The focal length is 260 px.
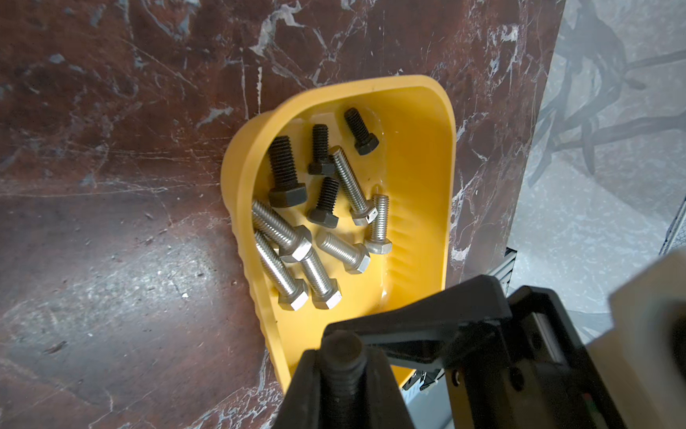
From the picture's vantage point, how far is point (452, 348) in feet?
0.411

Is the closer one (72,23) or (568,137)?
(72,23)

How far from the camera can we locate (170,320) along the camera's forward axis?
16.2cm

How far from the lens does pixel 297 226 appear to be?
19.1 centimetres

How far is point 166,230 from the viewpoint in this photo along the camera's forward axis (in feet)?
0.486

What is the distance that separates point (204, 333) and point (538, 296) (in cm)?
19.4

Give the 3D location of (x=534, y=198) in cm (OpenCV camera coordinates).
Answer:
(42.0, -3.4, 57.9)

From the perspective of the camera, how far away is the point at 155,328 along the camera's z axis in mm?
158

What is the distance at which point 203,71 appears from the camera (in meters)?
0.139

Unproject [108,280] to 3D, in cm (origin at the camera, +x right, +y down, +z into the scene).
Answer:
(-12.1, 3.2, 13.7)

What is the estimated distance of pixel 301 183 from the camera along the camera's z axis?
17.8cm

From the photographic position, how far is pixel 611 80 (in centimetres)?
45.7

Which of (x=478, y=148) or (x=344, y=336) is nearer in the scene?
(x=344, y=336)

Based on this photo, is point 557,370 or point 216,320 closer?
point 557,370

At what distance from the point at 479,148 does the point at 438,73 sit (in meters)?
0.149

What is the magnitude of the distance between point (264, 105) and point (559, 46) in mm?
615

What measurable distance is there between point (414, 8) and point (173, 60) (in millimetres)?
194
